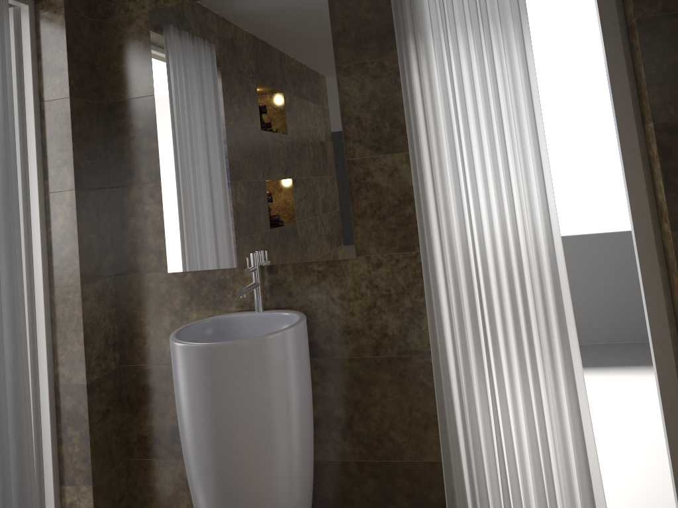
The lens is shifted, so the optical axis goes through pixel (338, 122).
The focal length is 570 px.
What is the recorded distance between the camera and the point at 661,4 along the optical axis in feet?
6.28

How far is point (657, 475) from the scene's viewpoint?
2.43m

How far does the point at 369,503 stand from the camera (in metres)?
2.02

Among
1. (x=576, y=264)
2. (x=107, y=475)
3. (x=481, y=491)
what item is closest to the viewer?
(x=481, y=491)

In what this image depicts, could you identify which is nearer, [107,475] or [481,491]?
[481,491]

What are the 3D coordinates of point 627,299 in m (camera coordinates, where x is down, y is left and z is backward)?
(1.30, -2.11, -4.18)

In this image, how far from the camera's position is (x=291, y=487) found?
177 centimetres

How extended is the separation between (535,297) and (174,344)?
120cm

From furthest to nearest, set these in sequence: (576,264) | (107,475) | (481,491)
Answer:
1. (576,264)
2. (107,475)
3. (481,491)

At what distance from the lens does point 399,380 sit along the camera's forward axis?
2.02 metres

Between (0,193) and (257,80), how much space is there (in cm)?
95

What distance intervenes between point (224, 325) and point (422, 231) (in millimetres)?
815

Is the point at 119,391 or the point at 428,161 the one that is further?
the point at 119,391

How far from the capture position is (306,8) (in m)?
2.21

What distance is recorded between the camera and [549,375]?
188 cm

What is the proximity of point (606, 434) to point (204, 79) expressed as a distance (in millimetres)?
2591

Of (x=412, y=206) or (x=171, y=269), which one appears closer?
(x=412, y=206)

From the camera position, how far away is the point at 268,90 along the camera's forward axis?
2224 mm

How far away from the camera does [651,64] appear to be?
191 centimetres

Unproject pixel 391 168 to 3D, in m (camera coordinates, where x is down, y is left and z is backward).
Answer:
(0.17, -0.19, -2.09)

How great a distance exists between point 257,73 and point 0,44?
2.86 ft

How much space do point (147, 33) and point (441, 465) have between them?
1977 mm

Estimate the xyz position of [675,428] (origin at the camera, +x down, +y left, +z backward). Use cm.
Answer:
(102, -111, -190)
